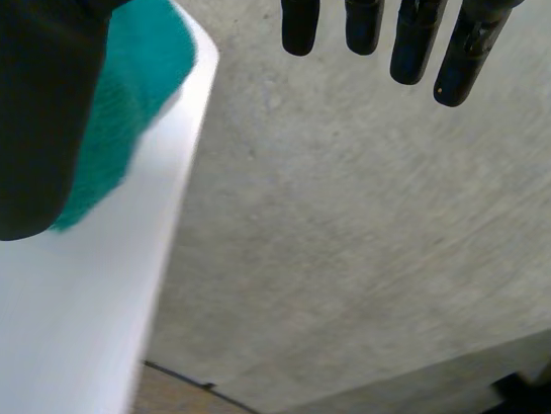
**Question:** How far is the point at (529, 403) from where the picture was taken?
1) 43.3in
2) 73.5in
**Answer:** 1

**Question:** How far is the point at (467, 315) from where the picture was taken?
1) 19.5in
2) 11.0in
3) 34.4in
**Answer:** 3

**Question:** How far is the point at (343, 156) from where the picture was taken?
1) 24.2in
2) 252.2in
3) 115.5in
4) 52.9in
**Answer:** 1

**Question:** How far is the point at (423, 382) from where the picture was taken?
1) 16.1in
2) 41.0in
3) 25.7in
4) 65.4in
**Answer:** 2

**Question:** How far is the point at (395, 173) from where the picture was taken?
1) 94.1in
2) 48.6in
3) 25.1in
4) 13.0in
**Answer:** 3

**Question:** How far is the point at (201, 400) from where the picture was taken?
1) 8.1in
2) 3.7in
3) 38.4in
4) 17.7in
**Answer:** 3

